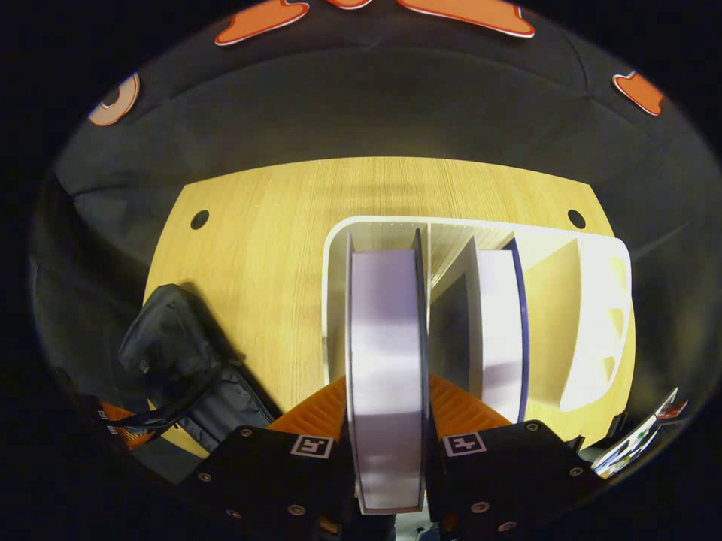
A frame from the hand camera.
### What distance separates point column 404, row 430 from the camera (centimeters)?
Roughly 8.2cm.

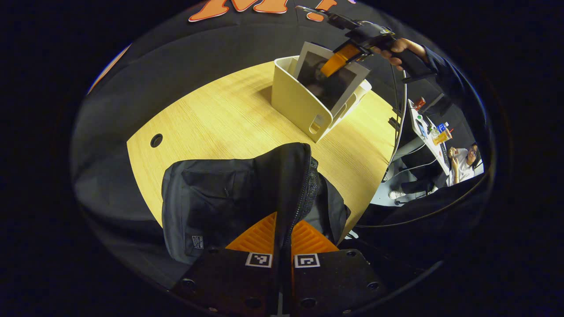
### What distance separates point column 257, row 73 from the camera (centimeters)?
Roughly 49.2cm.

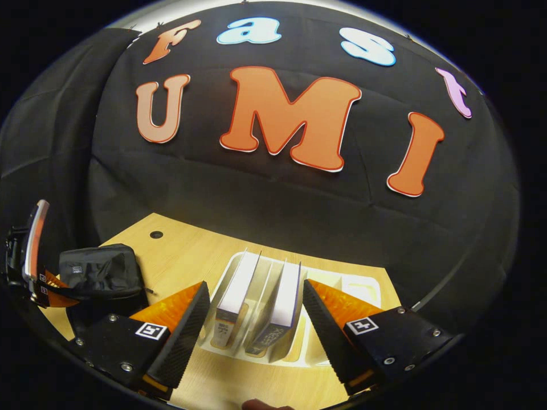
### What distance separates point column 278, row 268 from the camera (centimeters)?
Roughly 36.8cm.

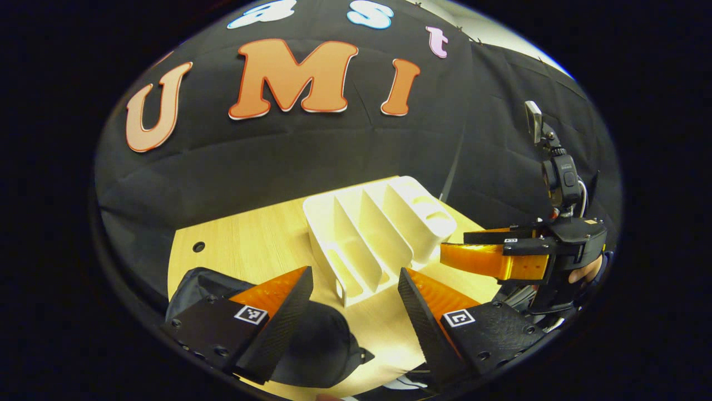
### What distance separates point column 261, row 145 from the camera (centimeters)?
Roughly 43.8cm.

